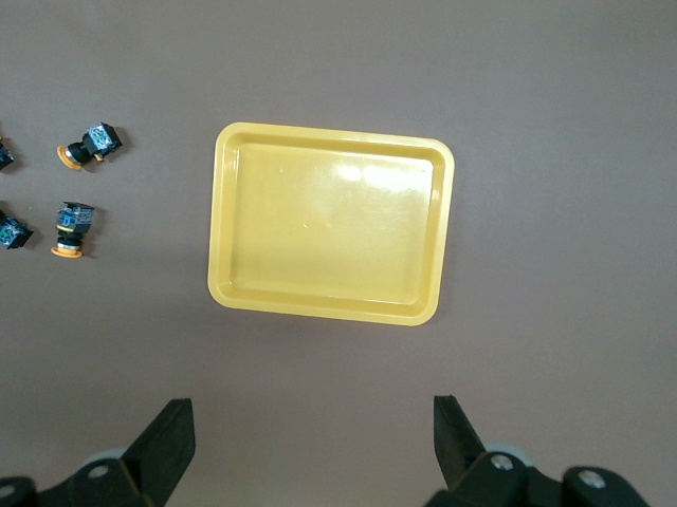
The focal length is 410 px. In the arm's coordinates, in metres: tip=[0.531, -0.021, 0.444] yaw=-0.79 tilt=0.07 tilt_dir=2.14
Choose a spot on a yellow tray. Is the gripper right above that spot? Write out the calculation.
Yellow tray: pixel (329, 231)
Going straight down, the gripper lands at: (350, 264)
Gap right in the picture ≈ -0.031 m
Gap up in the picture ≈ 0.049 m
Picture right, in the arm's axes = (cos(yaw), sin(yaw)) = (cos(-0.79), sin(-0.79)) = (0.704, -0.710)
Picture up, in the arm's axes = (-sin(yaw), cos(yaw)) = (0.710, 0.704)
Move = gap right · picture right + gap up · picture up = -0.031 · (0.704, -0.710) + 0.049 · (0.710, 0.704) = (0.013, 0.057) m
New position = tip + move = (0.531, -0.021) + (0.013, 0.057) = (0.544, 0.036) m
Length of the move = √(0.013² + 0.057²) = 0.058 m
Lined up (within 0.02 m)? 0.058 ≥ 0.02, so no
